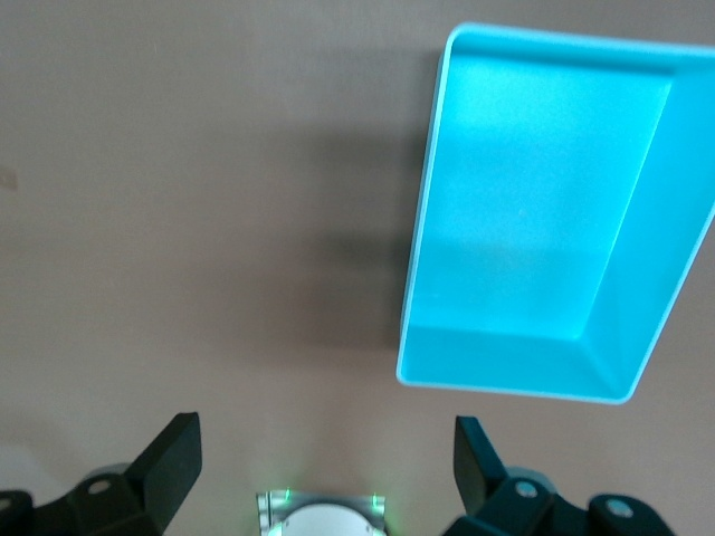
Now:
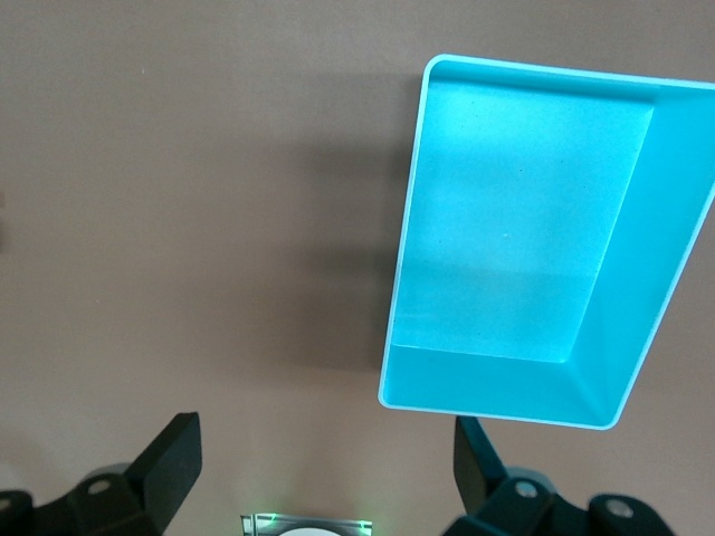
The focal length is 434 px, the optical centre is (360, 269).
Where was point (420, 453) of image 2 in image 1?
[434, 430]
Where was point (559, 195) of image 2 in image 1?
[575, 172]
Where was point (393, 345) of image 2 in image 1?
[411, 324]
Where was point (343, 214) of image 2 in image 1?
[359, 194]
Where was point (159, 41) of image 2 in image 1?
[170, 18]
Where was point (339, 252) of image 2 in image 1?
[354, 232]
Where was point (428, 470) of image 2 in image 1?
[441, 446]
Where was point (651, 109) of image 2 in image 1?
[670, 82]
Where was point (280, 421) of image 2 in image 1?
[296, 401]
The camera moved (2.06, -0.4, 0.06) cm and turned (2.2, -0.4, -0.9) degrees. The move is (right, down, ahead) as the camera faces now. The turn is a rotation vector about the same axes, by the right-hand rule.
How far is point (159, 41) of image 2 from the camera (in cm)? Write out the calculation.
Match in image 1: (170, 18)
Lens distortion: small
Corrected for the turn = (170, 18) rotated by (-2.2, 0.4, 0.9) degrees = (181, 38)
Shift in x = 181 − 159 = 22 px
Pixels from centre = 181 − 360 = -179 px
Depth = (focal length × move right − pixels from centre × move ahead) / shift = (434 × 2.06 − (-179) × 0.06) / 22 = (894.04 − (-10.74)) / 22 = 904.78 / 22 = 41.1 cm
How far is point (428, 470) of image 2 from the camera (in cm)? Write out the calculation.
Match in image 1: (441, 446)
Lens distortion: small
Corrected for the turn = (441, 446) rotated by (-2.2, 0.4, 0.9) degrees = (443, 467)
Shift in x = 443 − 428 = 15 px
Pixels from centre = 443 − 360 = 83 px
Depth = (focal length × move right − pixels from centre × move ahead) / shift = (434 × 2.06 − 83 × 0.06) / 15 = (894.04 − 4.98) / 15 = 889.06 / 15 = 59.3 cm
